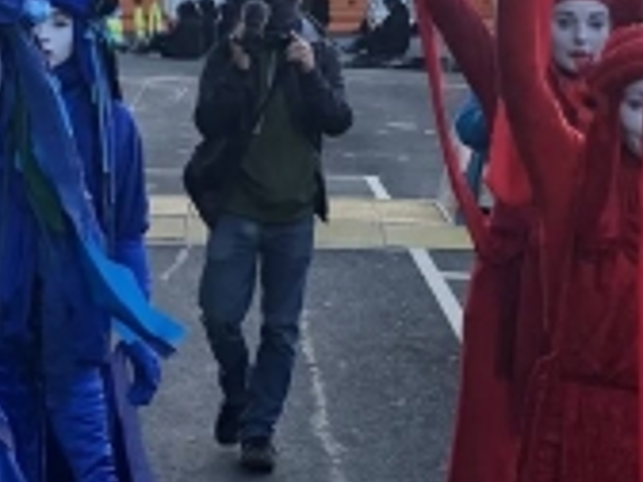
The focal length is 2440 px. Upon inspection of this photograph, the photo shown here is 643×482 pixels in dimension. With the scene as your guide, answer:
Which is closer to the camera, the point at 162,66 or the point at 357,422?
the point at 357,422

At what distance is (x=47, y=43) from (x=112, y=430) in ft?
3.75

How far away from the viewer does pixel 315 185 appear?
327 inches

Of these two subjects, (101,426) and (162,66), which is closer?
(101,426)

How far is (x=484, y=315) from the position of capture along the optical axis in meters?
5.47

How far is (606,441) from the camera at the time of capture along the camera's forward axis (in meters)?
4.56

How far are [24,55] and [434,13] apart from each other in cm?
93

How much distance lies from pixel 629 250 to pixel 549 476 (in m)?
0.46

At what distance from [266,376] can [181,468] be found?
0.41m

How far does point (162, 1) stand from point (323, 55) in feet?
80.2

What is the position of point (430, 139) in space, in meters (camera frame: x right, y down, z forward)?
(0.93, -0.87, 20.84)

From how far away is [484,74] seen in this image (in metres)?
5.68

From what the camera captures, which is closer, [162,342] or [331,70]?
[162,342]

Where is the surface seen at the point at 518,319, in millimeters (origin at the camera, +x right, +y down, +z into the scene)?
(421, 167, 5226)

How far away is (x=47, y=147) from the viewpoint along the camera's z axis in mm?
5337

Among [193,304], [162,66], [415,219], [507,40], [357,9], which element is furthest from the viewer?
[357,9]

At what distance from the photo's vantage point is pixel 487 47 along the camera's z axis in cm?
567

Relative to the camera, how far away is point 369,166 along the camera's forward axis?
18521 millimetres

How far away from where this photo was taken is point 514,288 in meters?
5.37

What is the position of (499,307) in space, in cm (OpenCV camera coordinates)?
(39, 15, 542)

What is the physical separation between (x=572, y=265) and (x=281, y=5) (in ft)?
11.7

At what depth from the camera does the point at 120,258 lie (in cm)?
614

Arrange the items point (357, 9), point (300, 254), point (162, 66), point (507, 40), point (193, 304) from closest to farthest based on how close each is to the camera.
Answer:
point (507, 40) → point (300, 254) → point (193, 304) → point (162, 66) → point (357, 9)
